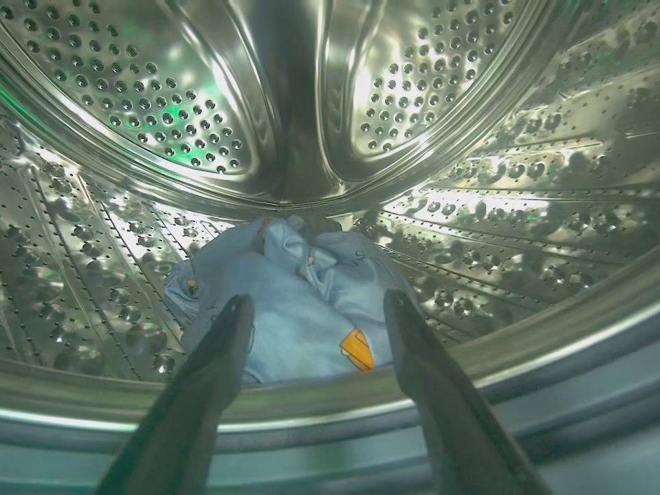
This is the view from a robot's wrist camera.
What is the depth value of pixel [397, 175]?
37 centimeters
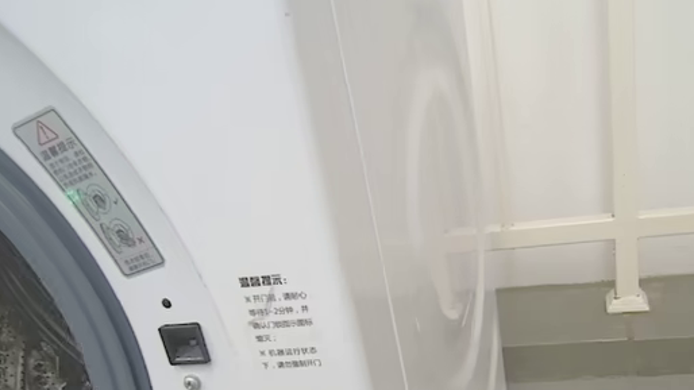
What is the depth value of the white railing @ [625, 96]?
110 centimeters
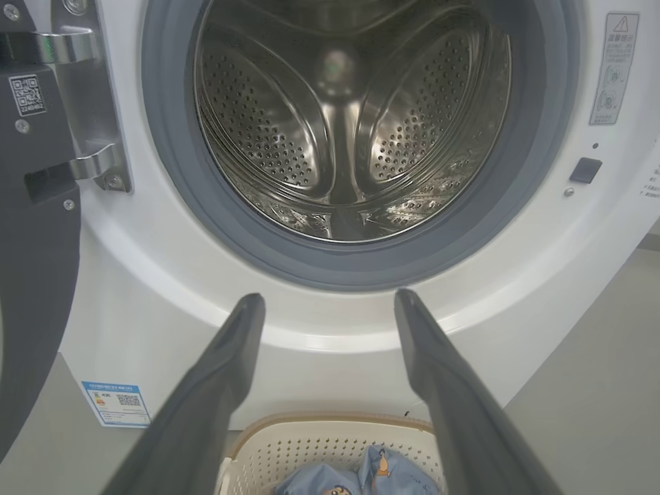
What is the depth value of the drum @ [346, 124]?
61 centimeters
